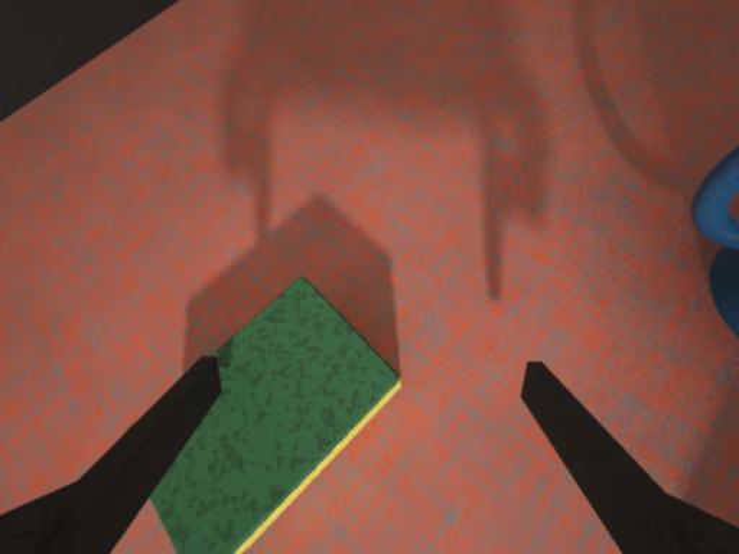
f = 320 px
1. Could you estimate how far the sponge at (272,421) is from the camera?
Approximately 4.5 inches
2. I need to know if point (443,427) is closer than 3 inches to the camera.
Nope
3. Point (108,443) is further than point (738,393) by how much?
Approximately 0.9 inches
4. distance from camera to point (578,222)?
Approximately 6.4 inches
